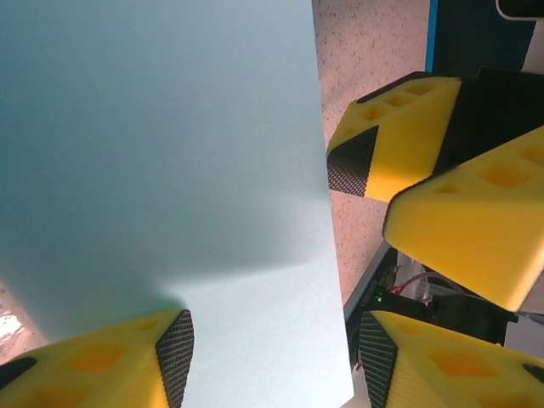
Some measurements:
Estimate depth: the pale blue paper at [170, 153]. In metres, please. 0.075 meters
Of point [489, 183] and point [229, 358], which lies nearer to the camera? point [489, 183]
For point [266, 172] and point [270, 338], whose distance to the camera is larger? point [270, 338]
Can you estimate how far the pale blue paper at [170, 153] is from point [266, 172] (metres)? 0.025 meters
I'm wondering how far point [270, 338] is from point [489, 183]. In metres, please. 0.079 meters
